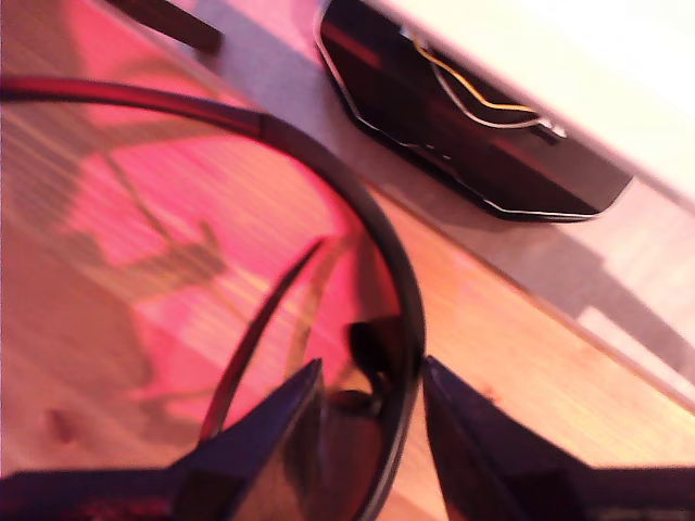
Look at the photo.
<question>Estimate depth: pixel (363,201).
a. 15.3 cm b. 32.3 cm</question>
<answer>a.</answer>
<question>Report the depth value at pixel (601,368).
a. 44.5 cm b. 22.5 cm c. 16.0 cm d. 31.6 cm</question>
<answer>c.</answer>
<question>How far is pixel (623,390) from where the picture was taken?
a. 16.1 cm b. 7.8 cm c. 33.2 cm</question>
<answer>a.</answer>
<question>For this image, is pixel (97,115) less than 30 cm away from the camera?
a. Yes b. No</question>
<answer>a.</answer>
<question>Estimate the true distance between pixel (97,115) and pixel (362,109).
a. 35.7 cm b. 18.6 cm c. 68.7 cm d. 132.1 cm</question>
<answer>c.</answer>
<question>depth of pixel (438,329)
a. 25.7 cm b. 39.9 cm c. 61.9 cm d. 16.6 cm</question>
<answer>d.</answer>
